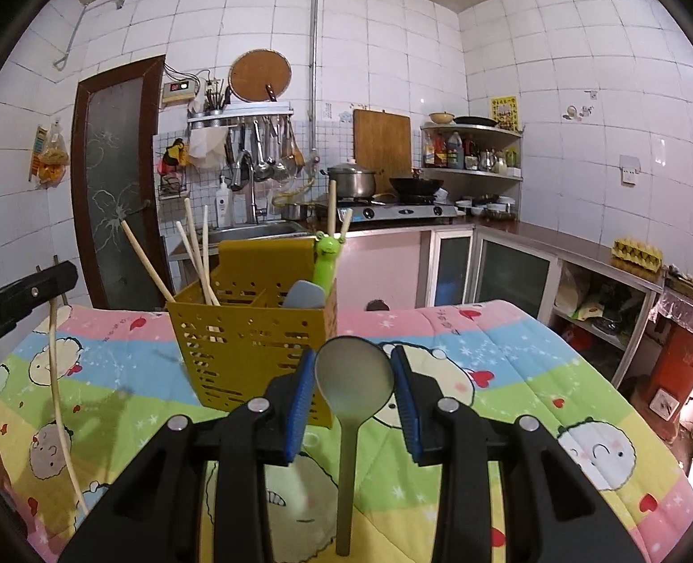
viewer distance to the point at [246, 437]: 6.2 cm.
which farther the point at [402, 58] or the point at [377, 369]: The point at [402, 58].
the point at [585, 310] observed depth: 91.1 cm.
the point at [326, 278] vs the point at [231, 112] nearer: The point at [326, 278].
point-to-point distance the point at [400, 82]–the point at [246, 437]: 212.3 cm.
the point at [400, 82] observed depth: 155.5 cm.
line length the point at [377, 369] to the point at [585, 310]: 135.3 cm.
